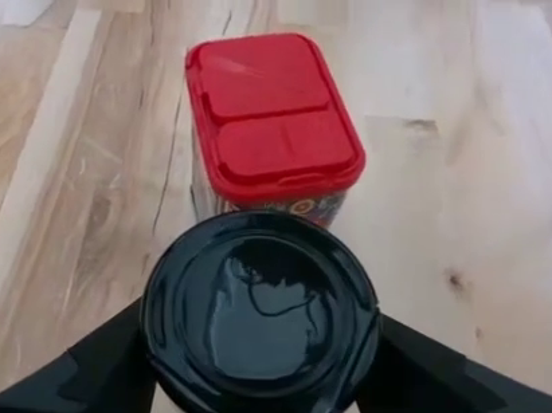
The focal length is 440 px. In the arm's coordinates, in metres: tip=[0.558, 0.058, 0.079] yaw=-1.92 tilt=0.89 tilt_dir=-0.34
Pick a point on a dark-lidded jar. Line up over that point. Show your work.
Dark-lidded jar: pixel (261, 330)
Where the gripper would land: (254, 318)
Error right in the picture ≈ -0.001 m
Error up in the picture ≈ -0.012 m
Picture right, in the arm's axes = (cos(yaw), sin(yaw)) = (cos(-1.92), sin(-1.92)) = (-0.342, -0.940)
Picture up, in the arm's axes = (-sin(yaw), cos(yaw)) = (0.940, -0.342)
Move = error right · picture right + error up · picture up = -0.001 · (-0.342, -0.940) + (-0.012) · (0.940, -0.342) = (-0.011, 0.005) m
Goal = tip + move = (0.558, 0.058) + (-0.011, 0.005) = (0.547, 0.063) m
Distance to move = √((-0.011)² + 0.005²) = 0.012 m
Lined up already (within 0.02 m)? 0.012 < 0.02, so yes
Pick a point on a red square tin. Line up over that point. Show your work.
Red square tin: pixel (274, 124)
Where the gripper would land: (254, 318)
Error right in the picture ≈ 0.008 m
Error up in the picture ≈ 0.059 m
Picture right, in the arm's axes = (cos(yaw), sin(yaw)) = (cos(-1.92), sin(-1.92)) = (-0.342, -0.940)
Picture up, in the arm's axes = (-sin(yaw), cos(yaw)) = (0.940, -0.342)
Move = error right · picture right + error up · picture up = 0.008 · (-0.342, -0.940) + 0.059 · (0.940, -0.342) = (0.053, -0.028) m
Goal = tip + move = (0.558, 0.058) + (0.053, -0.028) = (0.611, 0.030) m
Distance to move = √(0.053² + (-0.028)²) = 0.060 m
Lined up already (within 0.02 m)? 0.060 ≥ 0.02, so no
